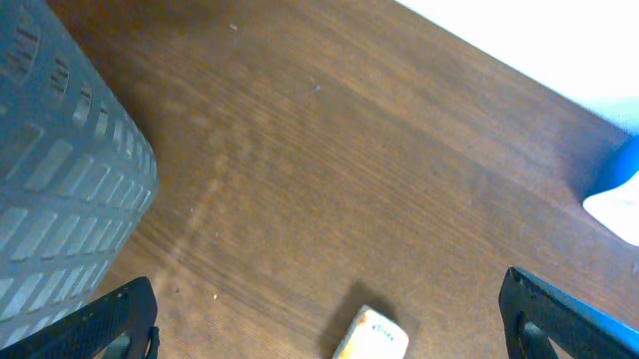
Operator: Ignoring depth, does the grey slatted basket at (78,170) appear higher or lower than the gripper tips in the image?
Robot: Higher.
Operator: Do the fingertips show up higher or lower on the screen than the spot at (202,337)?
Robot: Higher.
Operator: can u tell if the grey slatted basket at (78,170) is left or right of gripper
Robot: Left.
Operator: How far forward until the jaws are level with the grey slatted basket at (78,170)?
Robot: 9 cm.
